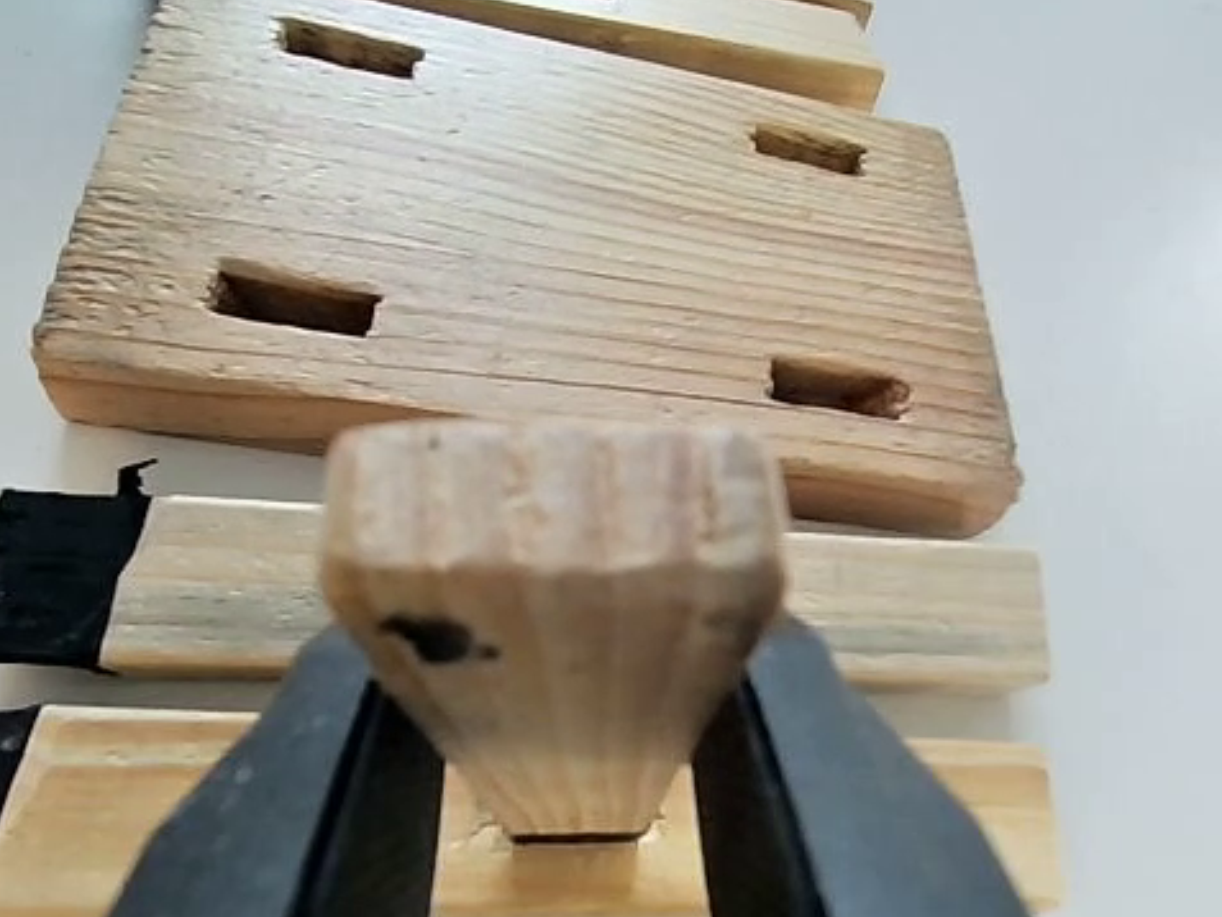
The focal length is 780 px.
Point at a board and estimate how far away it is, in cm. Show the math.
Location: (362, 211)
Edges: (88, 187), (982, 305)
Span in the image = √((982 − 88)² + (305 − 187)²) = 902 px
Physical span ≈ 20.5 cm
Distance = focal length × physical span / span in the image = 780 × 20.5 / 902 = 17.7 cm
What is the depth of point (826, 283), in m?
0.190
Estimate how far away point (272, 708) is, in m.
0.068
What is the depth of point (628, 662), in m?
0.060
